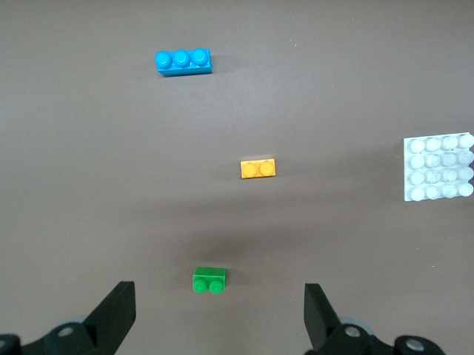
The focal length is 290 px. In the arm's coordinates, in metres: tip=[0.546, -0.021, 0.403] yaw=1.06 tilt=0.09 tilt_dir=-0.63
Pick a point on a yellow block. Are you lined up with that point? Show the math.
Yellow block: pixel (252, 168)
Where the gripper would land: (236, 176)
Error right in the image ≈ 0.032 m
Error up in the image ≈ 0.020 m
Image right, in the arm's axes = (cos(yaw), sin(yaw)) = (cos(1.06), sin(1.06)) = (0.489, 0.872)
Image up, in the arm's axes = (-sin(yaw), cos(yaw)) = (-0.872, 0.489)
Move = error right × image right + error up × image up = 0.032 × (0.489, 0.872) + 0.020 × (-0.872, 0.489) = (-0.002, 0.038) m
New position = tip + move = (0.546, -0.021) + (-0.002, 0.038) = (0.544, 0.017) m
Distance to move = √((-0.002)² + 0.038²) = 0.038 m
Lined up (within 0.02 m)? 0.038 ≥ 0.02, so no
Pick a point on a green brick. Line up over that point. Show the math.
Green brick: pixel (209, 279)
Where the gripper would land: (236, 176)
Error right in the image ≈ -0.055 m
Error up in the image ≈ -0.196 m
Image right, in the arm's axes = (cos(yaw), sin(yaw)) = (cos(1.06), sin(1.06)) = (0.489, 0.872)
Image up, in the arm's axes = (-sin(yaw), cos(yaw)) = (-0.872, 0.489)
Move = error right × image right + error up × image up = -0.055 × (0.489, 0.872) + (-0.196) × (-0.872, 0.489) = (0.144, -0.144) m
New position = tip + move = (0.546, -0.021) + (0.144, -0.144) = (0.690, -0.165) m
Distance to move = √(0.144² + (-0.144)²) = 0.204 m
Lined up already (within 0.02 m)? 0.204 ≥ 0.02, so no
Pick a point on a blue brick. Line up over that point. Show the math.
Blue brick: pixel (183, 62)
Where the gripper would land: (236, 176)
Error right in the image ≈ -0.084 m
Error up in the image ≈ 0.206 m
Image right, in the arm's axes = (cos(yaw), sin(yaw)) = (cos(1.06), sin(1.06)) = (0.489, 0.872)
Image up, in the arm's axes = (-sin(yaw), cos(yaw)) = (-0.872, 0.489)
Move = error right × image right + error up × image up = -0.084 × (0.489, 0.872) + 0.206 × (-0.872, 0.489) = (-0.221, 0.027) m
New position = tip + move = (0.546, -0.021) + (-0.221, 0.027) = (0.325, 0.006) m
Distance to move = √((-0.221)² + 0.027²) = 0.223 m
Lined up already (within 0.02 m)? 0.223 ≥ 0.02, so no
